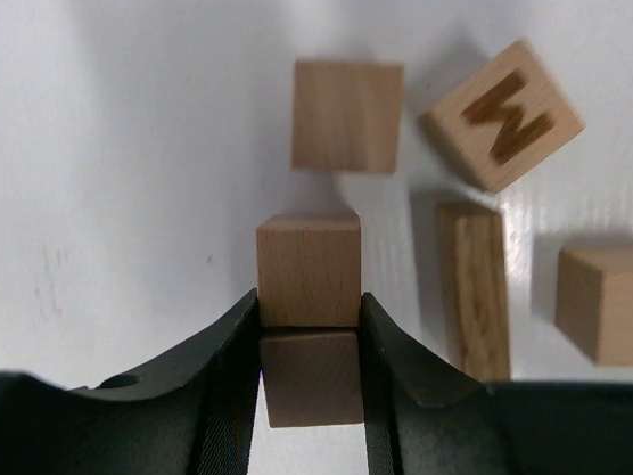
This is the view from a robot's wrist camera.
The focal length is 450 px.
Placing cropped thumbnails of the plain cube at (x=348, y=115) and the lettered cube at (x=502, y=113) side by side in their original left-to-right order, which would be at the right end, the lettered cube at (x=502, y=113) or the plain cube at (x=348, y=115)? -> the lettered cube
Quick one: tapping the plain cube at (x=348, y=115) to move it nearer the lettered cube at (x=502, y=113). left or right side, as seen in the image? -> left
